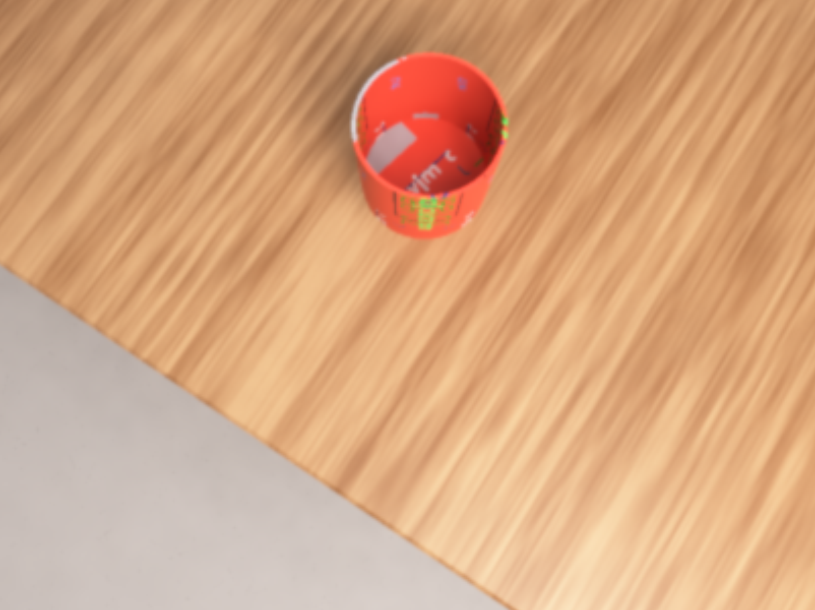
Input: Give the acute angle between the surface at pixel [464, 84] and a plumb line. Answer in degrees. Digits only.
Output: 1
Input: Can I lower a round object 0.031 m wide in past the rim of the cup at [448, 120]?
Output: Yes.
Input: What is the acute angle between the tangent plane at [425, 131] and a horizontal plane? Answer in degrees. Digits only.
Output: 0
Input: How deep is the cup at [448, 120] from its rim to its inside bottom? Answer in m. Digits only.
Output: 0.054
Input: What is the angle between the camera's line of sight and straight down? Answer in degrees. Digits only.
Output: 11
